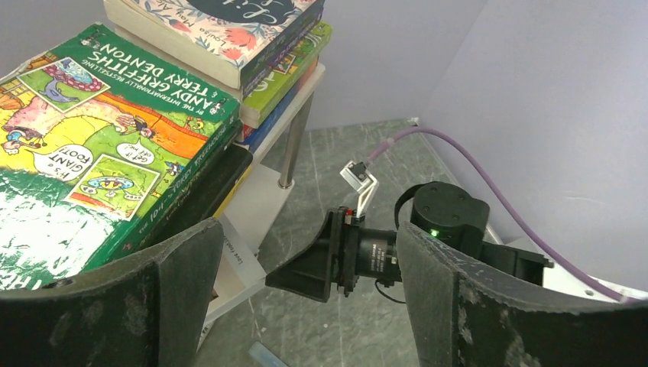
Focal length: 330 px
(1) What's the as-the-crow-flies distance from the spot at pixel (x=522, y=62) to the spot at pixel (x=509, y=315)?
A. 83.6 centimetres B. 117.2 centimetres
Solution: A
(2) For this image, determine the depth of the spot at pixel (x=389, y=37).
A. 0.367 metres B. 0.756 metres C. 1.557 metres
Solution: B
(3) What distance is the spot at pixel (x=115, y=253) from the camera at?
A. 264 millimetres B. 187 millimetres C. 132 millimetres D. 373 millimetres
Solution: B
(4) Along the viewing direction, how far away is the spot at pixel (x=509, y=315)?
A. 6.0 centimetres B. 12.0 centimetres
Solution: A
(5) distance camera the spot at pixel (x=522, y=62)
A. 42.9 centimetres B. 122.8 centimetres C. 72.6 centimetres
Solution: C
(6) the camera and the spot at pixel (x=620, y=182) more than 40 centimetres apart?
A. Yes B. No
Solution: A
